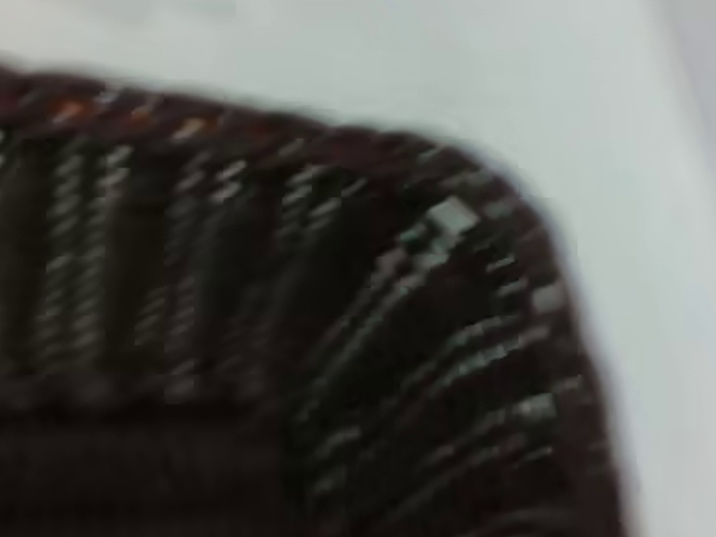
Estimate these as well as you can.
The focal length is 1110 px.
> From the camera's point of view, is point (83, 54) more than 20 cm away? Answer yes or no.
Yes.
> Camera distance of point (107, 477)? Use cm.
31.0
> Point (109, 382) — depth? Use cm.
31.7
